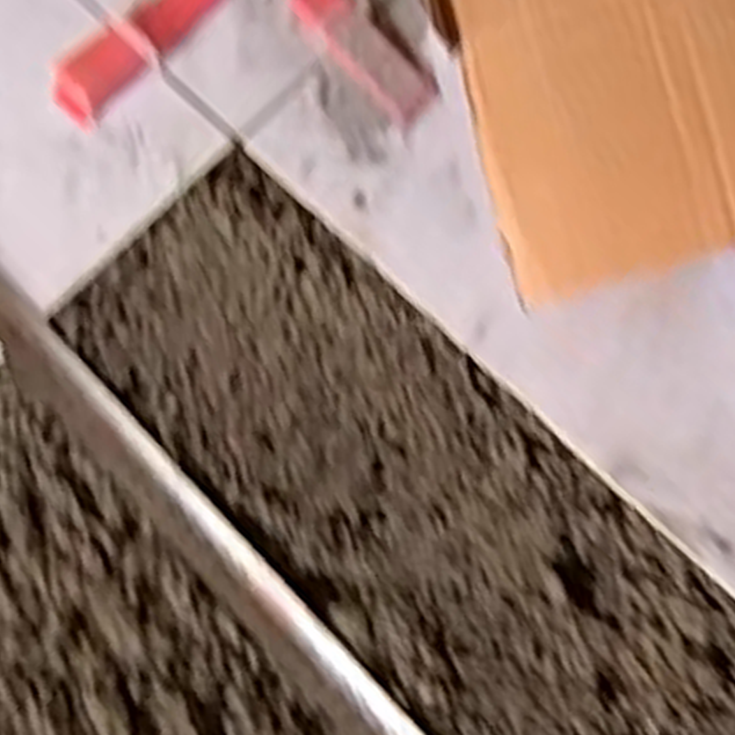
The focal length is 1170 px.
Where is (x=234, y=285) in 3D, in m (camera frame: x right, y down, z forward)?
(-0.055, -0.035, 0.507)

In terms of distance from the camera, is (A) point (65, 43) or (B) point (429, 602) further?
(A) point (65, 43)

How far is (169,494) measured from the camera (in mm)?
483

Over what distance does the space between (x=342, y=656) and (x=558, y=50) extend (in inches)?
10.53

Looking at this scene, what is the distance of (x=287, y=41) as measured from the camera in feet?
1.738

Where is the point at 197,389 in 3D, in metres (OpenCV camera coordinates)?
(-0.069, 0.009, 0.497)

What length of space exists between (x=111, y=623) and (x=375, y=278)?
6.94 inches

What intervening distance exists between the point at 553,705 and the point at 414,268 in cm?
18.9

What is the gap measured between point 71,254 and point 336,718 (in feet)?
0.724

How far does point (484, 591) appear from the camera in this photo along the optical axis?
0.469 metres

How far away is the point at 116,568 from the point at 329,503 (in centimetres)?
8.8

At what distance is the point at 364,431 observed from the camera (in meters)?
0.488

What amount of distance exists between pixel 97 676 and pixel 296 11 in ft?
0.960

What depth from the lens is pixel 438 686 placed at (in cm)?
45.9

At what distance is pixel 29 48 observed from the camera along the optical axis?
538mm

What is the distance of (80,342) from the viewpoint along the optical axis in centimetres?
50.3

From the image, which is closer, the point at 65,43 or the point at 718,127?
the point at 718,127

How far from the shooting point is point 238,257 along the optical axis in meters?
0.509

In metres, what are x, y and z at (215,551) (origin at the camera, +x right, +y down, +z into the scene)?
(-0.060, 0.073, 0.477)

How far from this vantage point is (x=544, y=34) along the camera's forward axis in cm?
50.1

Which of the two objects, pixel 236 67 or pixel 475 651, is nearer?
pixel 475 651
